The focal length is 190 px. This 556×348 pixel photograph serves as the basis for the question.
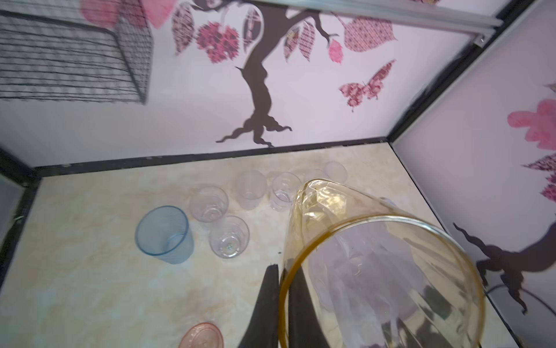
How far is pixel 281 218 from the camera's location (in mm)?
551

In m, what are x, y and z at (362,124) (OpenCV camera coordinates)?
(0.322, -0.150, 0.772)

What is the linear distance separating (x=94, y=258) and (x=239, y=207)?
1.041 feet

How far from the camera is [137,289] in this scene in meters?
0.403

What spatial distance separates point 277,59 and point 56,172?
2.037ft

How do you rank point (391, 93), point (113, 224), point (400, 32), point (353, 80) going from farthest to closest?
point (391, 93), point (353, 80), point (400, 32), point (113, 224)

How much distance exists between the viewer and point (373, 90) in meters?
0.651

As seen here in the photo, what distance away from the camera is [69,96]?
393 millimetres

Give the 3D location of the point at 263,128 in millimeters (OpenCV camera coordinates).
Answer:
(-57, -111, 634)

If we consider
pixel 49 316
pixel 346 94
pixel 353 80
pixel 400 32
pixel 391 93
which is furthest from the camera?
pixel 391 93

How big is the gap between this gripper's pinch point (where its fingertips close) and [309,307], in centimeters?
3.0

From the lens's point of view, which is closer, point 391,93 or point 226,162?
point 226,162

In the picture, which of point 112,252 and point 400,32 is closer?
point 112,252

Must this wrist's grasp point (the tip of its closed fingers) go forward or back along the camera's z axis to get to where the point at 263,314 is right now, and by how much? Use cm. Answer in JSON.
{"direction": "back", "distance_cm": 3.0}

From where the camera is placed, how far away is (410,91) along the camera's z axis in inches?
28.01

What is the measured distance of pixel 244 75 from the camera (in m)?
0.475

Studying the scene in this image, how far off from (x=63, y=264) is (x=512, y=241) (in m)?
1.125

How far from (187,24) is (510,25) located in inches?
32.00

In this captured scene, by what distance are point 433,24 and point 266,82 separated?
0.437 m

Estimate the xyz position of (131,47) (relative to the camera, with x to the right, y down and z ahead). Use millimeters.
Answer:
(-280, -204, 361)

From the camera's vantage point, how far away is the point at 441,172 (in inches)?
27.96

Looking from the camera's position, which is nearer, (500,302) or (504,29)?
(504,29)

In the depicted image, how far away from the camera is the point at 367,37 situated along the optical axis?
0.487m

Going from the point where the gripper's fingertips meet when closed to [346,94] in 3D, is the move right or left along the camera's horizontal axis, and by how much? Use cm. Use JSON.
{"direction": "right", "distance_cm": 21.1}

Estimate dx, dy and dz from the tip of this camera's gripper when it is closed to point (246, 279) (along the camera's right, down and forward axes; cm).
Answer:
(-8.2, 19.8, 36.1)

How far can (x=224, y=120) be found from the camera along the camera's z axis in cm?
56.2

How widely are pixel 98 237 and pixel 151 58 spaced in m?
0.383
